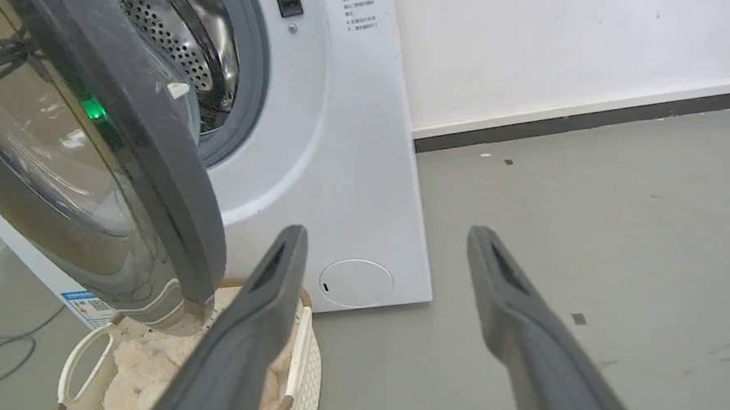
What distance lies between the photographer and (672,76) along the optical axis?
899 millimetres

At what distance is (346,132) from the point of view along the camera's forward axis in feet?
1.513

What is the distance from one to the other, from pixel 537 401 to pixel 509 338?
0.015 m

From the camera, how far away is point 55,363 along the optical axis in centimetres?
73.5

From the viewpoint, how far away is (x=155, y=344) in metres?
0.547

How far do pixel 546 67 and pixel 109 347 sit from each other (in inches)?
38.58

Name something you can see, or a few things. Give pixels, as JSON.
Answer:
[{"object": "door", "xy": [125, 127]}]

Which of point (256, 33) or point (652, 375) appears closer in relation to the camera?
point (256, 33)

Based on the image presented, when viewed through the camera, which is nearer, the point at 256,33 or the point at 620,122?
the point at 256,33

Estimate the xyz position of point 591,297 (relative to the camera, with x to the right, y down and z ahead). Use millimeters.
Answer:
(356, 145, 611)

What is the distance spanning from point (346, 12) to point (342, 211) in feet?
0.784

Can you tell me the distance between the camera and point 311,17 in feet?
1.329

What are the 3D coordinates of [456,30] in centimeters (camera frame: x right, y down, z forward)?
(19.8, -37.4, 86.4)

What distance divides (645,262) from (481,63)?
529 millimetres

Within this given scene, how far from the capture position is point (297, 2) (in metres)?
0.398

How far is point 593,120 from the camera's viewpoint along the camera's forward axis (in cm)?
97.1

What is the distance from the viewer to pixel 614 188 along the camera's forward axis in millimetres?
803

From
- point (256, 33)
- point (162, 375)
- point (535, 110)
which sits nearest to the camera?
point (256, 33)
